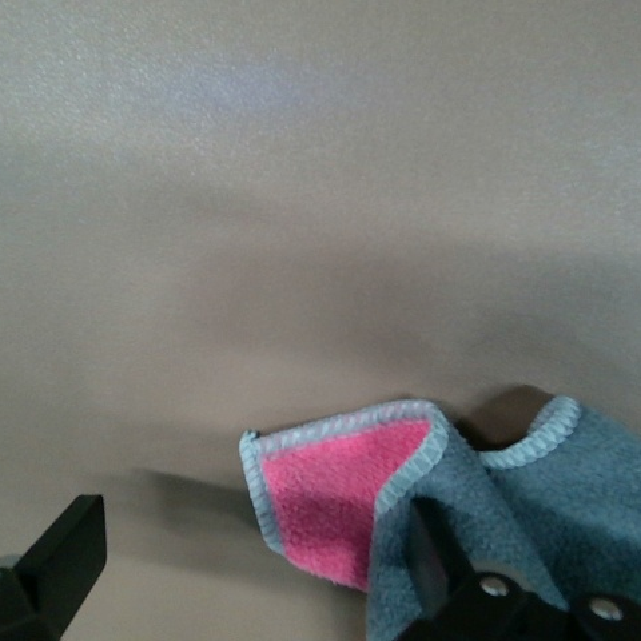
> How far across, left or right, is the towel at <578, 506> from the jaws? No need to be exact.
Right: 3 in.
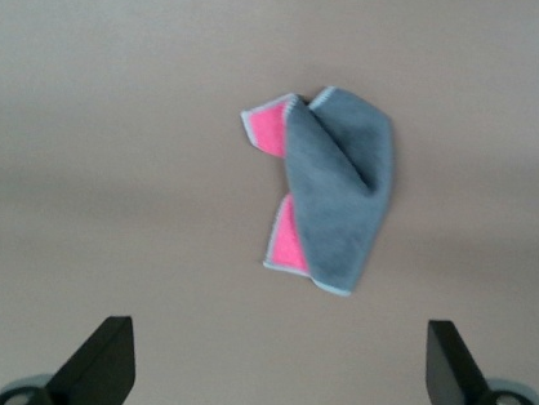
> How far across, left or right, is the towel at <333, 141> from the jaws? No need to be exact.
Right: 1 in.
